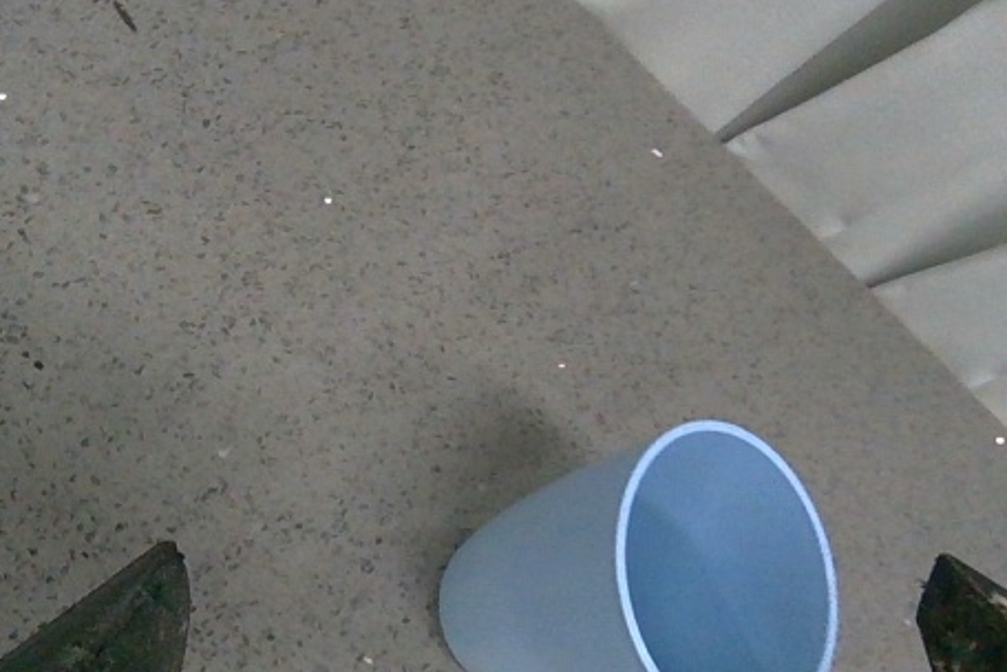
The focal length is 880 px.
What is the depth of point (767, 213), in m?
0.47
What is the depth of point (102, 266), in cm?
26.1
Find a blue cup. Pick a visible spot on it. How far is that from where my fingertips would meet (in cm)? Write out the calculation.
Where the fingertips would meet: pixel (546, 606), depth ≈ 10.2 cm
Blue cup: pixel (654, 593), depth ≈ 27.7 cm
Ahead = object depth - fingertip depth = 27.7 - 10.2 = 17.5 cm
Right of the fingertips ≈ 4.9 cm
Down from the fingertips ≈ 3.3 cm
Straight-line distance = sqrt(ahead^2 + right^2 + down^2) = sqrt(17.5^2 + 4.9^2 + 3.3^2) = 18.5 cm
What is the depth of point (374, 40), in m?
0.35
